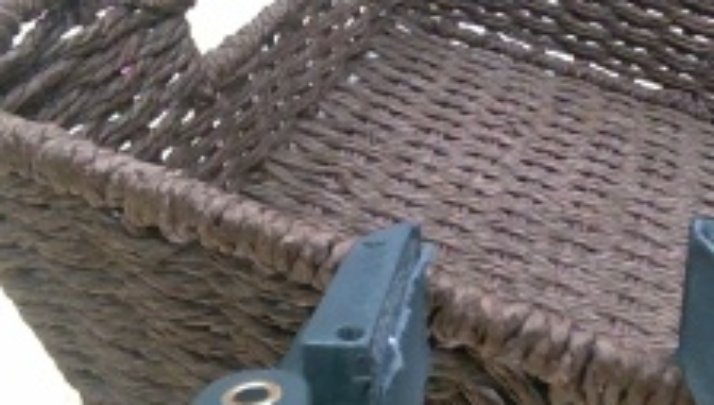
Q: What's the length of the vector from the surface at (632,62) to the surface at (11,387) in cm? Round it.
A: ~29 centimetres
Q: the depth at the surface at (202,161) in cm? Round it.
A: ~28 centimetres
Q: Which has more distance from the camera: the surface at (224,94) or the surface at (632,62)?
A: the surface at (632,62)
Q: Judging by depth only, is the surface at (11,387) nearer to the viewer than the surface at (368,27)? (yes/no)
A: yes
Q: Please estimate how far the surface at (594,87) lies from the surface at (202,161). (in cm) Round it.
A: ~19 centimetres
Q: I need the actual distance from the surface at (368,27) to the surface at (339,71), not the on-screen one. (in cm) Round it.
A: ~3 centimetres
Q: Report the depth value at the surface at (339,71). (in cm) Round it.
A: ~34 centimetres
